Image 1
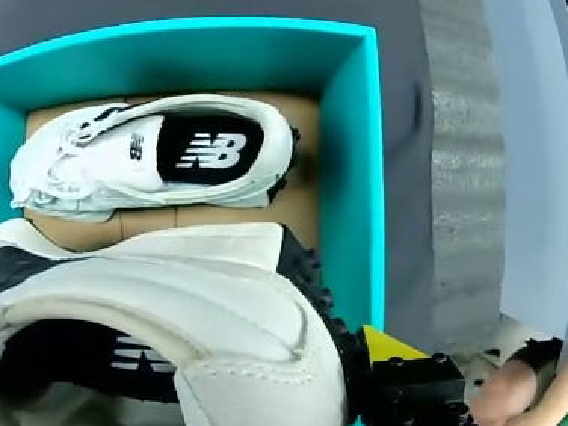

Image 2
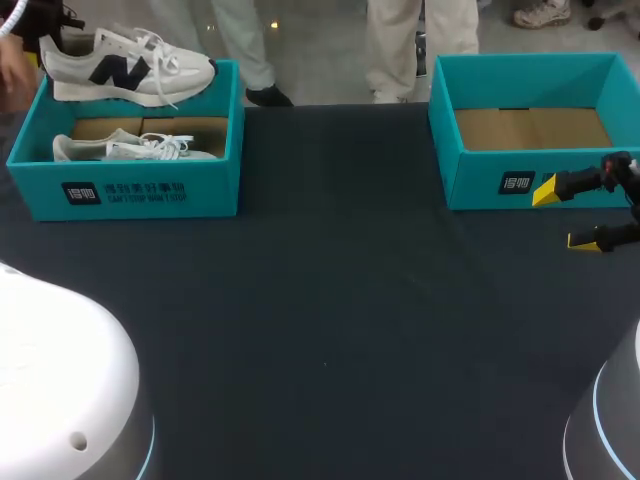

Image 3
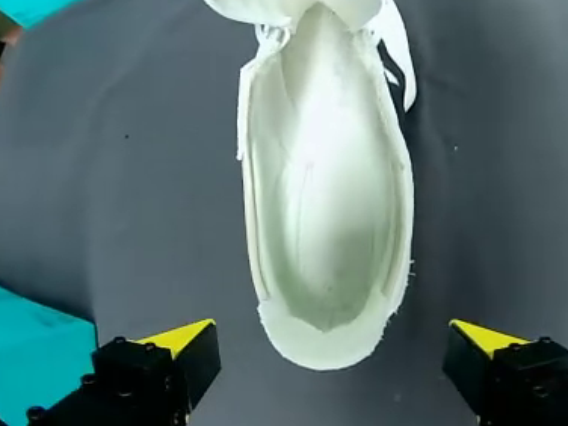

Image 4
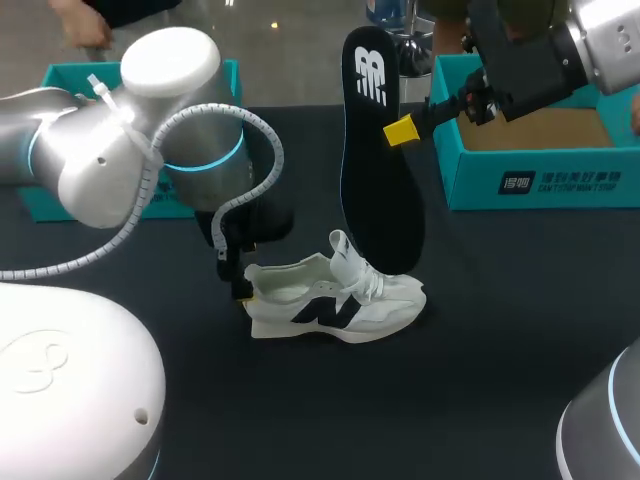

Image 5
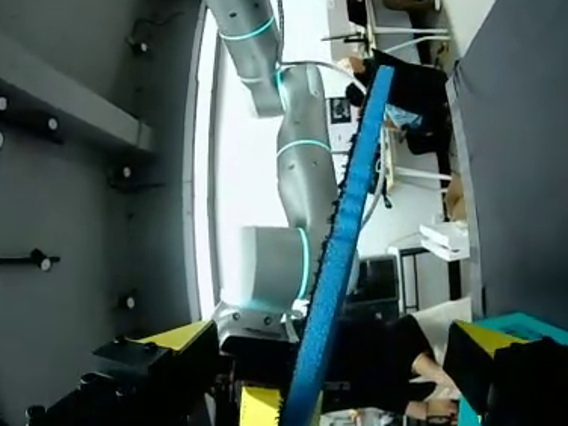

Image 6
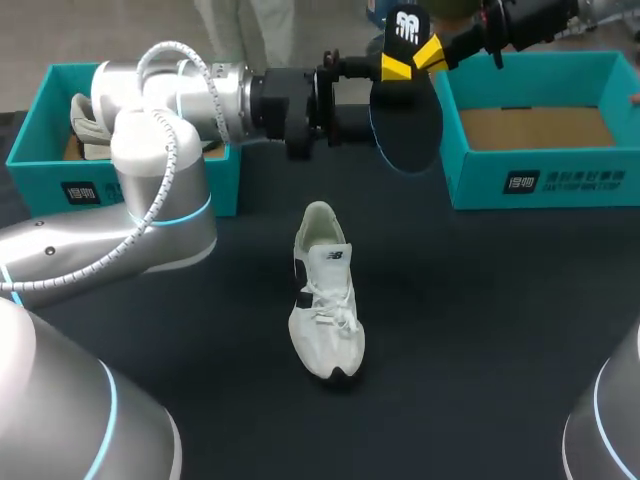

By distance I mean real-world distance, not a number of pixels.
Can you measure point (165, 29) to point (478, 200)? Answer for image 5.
3948 mm.
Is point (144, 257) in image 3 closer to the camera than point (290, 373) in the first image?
No.
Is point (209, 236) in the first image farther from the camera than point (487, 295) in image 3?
No.
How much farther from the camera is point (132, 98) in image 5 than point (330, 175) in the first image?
2858 mm.
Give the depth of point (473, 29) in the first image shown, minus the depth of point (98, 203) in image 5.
-2361 mm.
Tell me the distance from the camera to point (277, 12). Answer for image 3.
125 mm.
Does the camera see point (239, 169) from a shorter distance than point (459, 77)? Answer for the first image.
Yes.
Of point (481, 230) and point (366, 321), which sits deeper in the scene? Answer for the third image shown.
Point (481, 230).
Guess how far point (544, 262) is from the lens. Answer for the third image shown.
186 mm.
